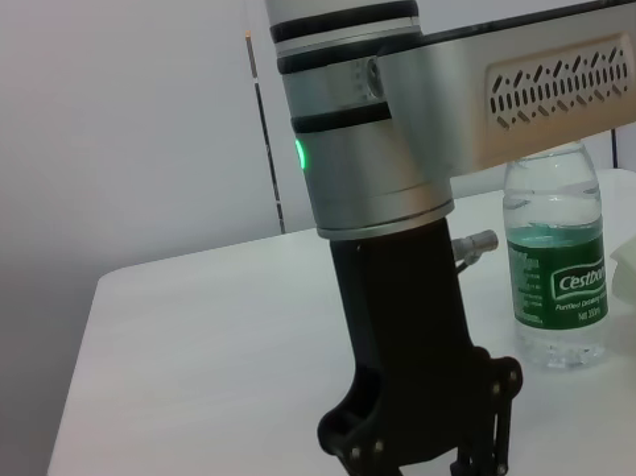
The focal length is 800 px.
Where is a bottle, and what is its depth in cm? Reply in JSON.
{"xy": [550, 199], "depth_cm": 48.1}
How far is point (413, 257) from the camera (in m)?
0.31
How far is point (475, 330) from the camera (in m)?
0.58
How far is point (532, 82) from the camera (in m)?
0.28
